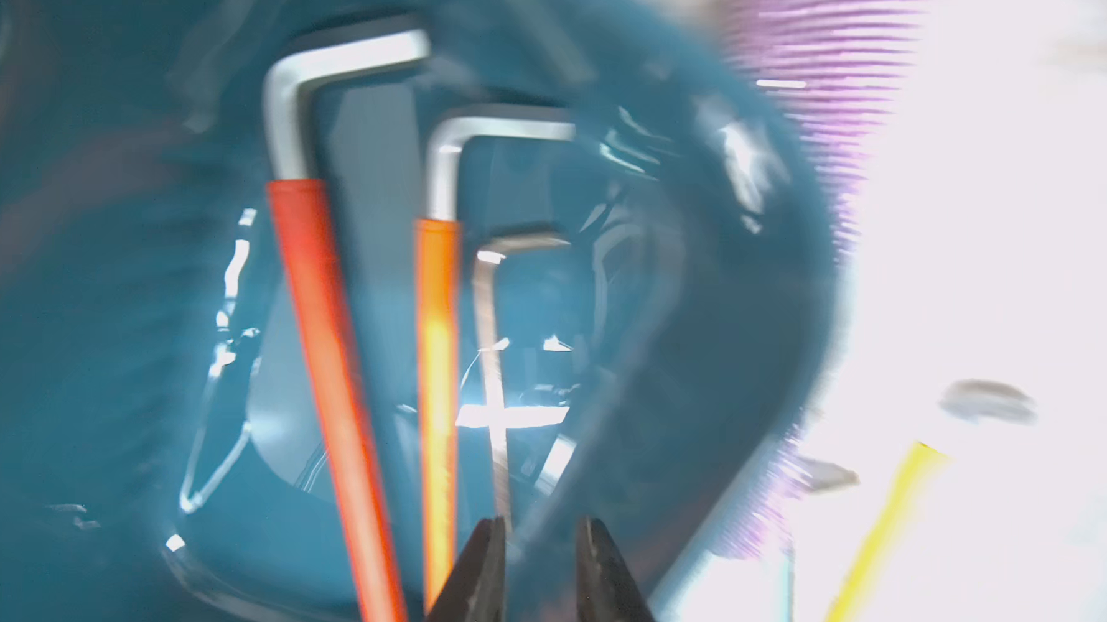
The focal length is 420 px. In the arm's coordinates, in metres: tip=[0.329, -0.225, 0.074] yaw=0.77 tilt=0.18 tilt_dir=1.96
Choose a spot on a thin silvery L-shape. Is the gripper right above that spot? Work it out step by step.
Thin silvery L-shape: at (488, 319)
Where the gripper would land: (537, 382)
Gap right in the picture ≈ -0.017 m
Gap up in the picture ≈ 0.024 m
Picture right, in the arm's axes = (cos(yaw), sin(yaw)) = (cos(0.77), sin(0.77)) = (0.718, 0.696)
Picture up, in the arm's axes = (-sin(yaw), cos(yaw)) = (-0.696, 0.718)
Move = gap right × picture right + gap up × picture up = -0.017 × (0.718, 0.696) + 0.024 × (-0.696, 0.718) = (-0.029, 0.005) m
New position = tip + move = (0.329, -0.225) + (-0.029, 0.005) = (0.300, -0.220) m
Length of the move = √((-0.029)² + 0.005²) = 0.029 m
Lined up (within 0.02 m)? 0.029 ≥ 0.02, so no
